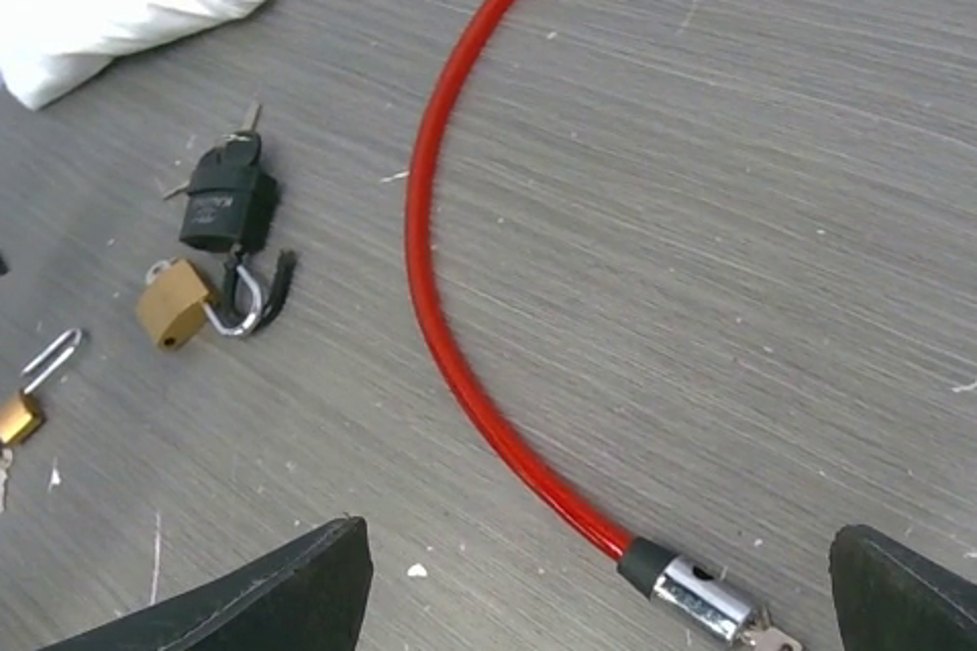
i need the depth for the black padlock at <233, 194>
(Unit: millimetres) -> 489mm
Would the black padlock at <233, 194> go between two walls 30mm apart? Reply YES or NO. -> NO
